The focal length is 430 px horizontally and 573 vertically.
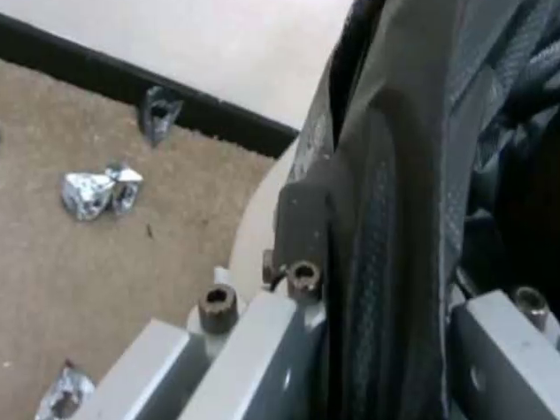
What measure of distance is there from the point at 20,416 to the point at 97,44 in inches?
13.35

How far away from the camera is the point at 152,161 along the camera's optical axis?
23.77 inches

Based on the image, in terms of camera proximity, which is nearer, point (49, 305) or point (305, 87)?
point (49, 305)

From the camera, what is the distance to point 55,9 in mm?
539

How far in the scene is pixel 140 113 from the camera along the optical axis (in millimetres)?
614

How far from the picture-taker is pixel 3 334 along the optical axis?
461 mm

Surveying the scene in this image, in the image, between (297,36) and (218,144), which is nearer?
(297,36)

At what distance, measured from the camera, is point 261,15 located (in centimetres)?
52.8

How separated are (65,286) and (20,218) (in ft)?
0.262

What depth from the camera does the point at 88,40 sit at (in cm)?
56.9

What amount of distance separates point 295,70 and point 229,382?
1.748 ft

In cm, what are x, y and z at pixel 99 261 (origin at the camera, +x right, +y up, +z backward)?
(-21.0, -4.5, -52.4)

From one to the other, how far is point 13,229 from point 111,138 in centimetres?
14.5

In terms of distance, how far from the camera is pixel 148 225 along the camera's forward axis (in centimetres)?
56.5

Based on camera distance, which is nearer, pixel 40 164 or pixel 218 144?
pixel 40 164

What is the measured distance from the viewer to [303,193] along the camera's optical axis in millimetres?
121

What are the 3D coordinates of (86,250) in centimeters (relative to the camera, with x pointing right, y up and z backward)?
(-22.5, -3.5, -52.3)
